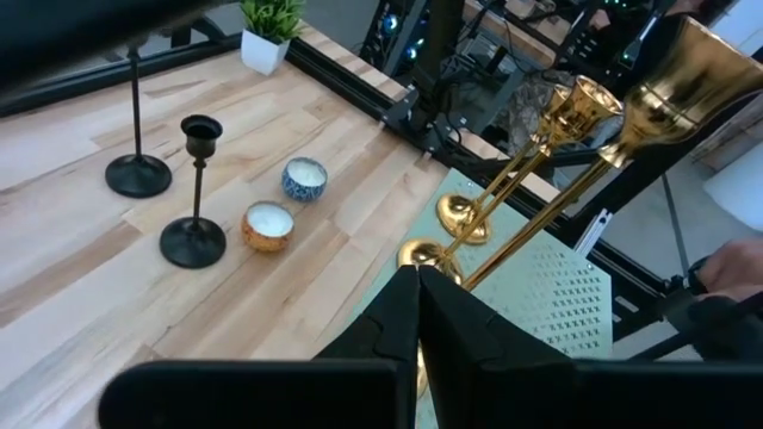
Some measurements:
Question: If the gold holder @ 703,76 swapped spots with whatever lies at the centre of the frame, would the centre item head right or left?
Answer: right

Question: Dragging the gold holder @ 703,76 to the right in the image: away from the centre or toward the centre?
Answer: away from the centre

